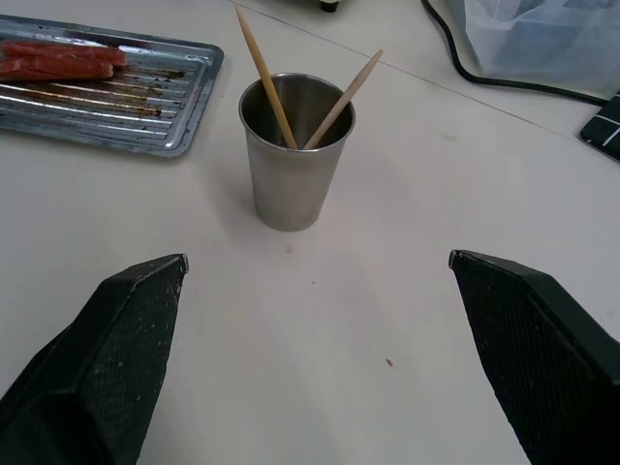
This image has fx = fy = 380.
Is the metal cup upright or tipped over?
The metal cup is standing upright.
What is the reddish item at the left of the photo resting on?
It is resting on a grey metal tray.
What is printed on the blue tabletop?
The tabletop is whitish, not blue, and has no visible print.
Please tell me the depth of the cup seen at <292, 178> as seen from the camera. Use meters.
0.215 m.
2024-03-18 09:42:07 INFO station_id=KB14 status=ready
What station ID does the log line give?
The log line gives the station ID as KB14.
